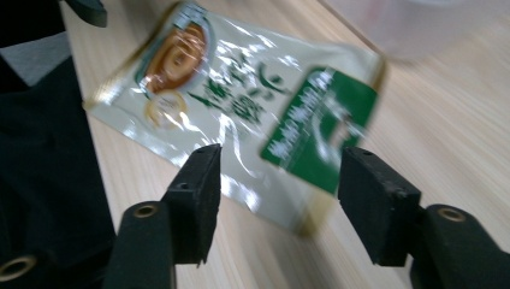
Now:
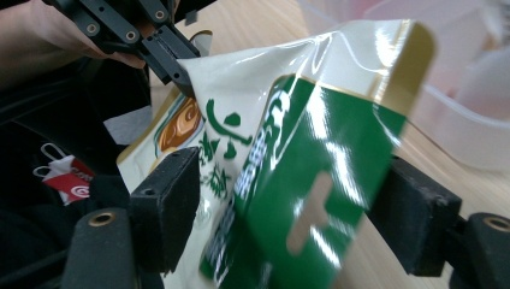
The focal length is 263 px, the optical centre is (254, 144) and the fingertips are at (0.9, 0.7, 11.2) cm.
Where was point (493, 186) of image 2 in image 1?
[420, 79]
